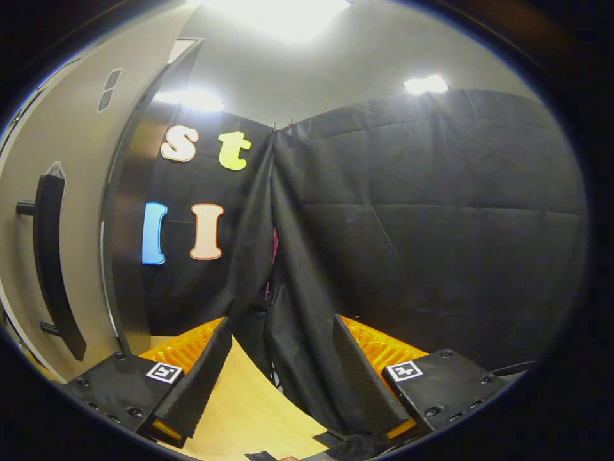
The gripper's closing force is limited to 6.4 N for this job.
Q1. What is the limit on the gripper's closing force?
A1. The closing force is limited to 6.4 N.

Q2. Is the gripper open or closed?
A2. The gripper is open, with a wide gap between its two fingers.

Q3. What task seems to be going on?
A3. It isn't clear, as the open gripper isn't holding anything and is just facing a corner hung with black cloth.

Q4. The dim black cloth wall at [433, 218] is how far from the camera? In meters, please. Round it.
A4. ~0.53 m

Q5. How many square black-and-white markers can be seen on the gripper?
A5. There are two square markers, one on each side of the gripper.

